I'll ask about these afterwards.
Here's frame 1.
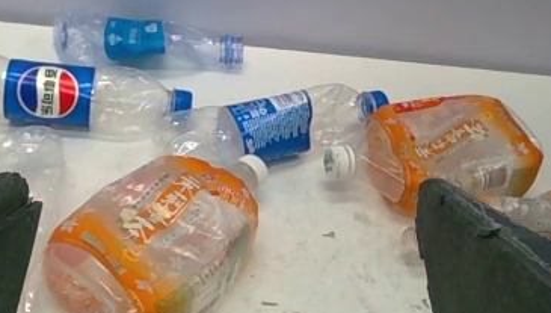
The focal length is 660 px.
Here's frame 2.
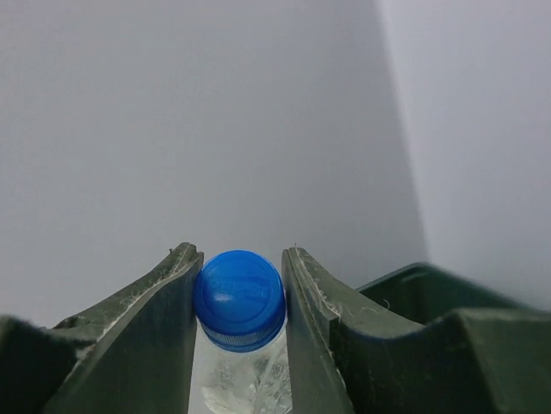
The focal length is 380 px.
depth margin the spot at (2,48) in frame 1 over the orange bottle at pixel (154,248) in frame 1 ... 9.0 inches
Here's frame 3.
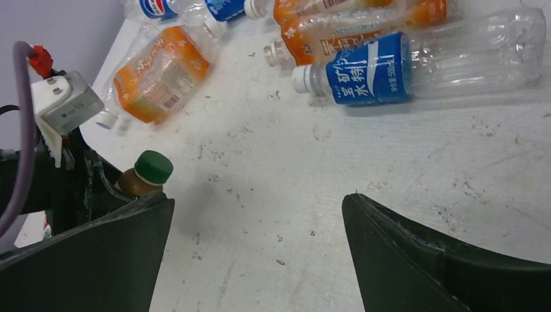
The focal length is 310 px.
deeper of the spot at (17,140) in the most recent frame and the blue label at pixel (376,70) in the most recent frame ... The spot at (17,140) in the most recent frame
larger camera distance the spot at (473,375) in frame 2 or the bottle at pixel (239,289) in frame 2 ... The bottle at pixel (239,289) in frame 2
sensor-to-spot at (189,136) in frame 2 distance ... 22.4 inches
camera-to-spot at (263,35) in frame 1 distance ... 29.8 inches
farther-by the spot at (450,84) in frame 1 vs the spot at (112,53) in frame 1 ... 4.3 inches
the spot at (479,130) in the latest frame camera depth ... 10.9 inches
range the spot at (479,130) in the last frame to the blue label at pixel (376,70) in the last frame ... 4.1 inches
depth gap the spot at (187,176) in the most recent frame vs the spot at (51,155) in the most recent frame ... 6.9 inches
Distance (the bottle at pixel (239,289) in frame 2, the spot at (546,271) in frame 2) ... 20.5 inches
